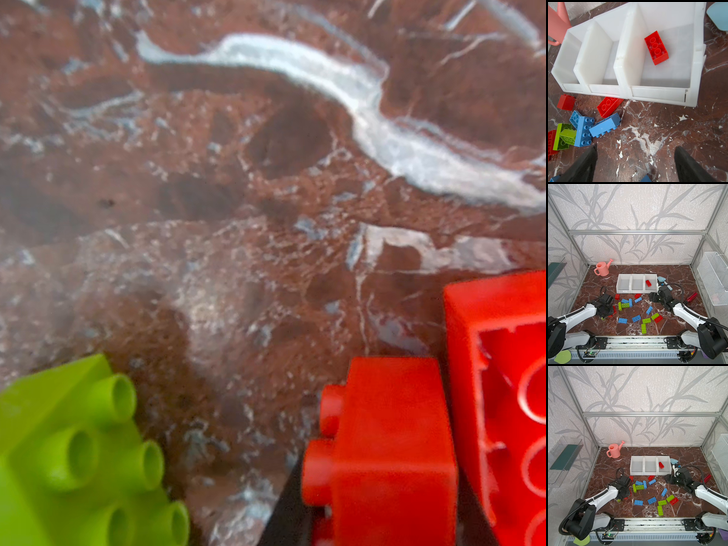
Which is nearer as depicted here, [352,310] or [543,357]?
[543,357]

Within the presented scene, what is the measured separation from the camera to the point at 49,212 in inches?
3.77

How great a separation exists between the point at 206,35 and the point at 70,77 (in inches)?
1.06

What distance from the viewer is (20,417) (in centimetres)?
8.6

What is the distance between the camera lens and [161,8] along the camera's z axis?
80 mm

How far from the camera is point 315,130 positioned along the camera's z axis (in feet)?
0.268

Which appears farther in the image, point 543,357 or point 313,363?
point 313,363

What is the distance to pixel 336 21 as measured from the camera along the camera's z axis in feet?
0.245

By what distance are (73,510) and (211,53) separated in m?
0.080

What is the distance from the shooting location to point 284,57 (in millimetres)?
79

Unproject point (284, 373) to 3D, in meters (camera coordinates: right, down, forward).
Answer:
(0.004, 0.022, 0.099)

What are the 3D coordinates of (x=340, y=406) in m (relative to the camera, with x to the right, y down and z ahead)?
(0.014, 0.025, 0.082)

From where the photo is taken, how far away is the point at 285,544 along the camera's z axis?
7.1 centimetres

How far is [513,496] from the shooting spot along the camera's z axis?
0.265 feet

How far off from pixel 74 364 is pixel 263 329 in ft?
0.127

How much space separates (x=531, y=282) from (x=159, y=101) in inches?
3.23

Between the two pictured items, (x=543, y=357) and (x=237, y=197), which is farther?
(x=237, y=197)

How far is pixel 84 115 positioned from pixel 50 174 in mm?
13

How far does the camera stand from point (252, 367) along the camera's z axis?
100 millimetres

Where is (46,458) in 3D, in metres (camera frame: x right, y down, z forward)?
(-0.035, 0.028, 0.080)

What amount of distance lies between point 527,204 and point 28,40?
0.336 feet
